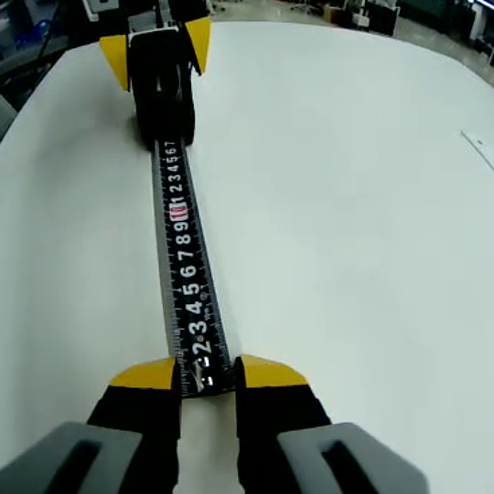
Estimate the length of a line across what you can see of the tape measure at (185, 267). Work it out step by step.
Real size ~ 2.4 cm
Endpoints: (162, 273), (208, 263)
Apparent size = sqrt((208 - 162)**2 + (273 - 263)**2) = 47 px
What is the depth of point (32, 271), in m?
0.160
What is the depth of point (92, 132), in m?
0.248
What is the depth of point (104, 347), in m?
0.131
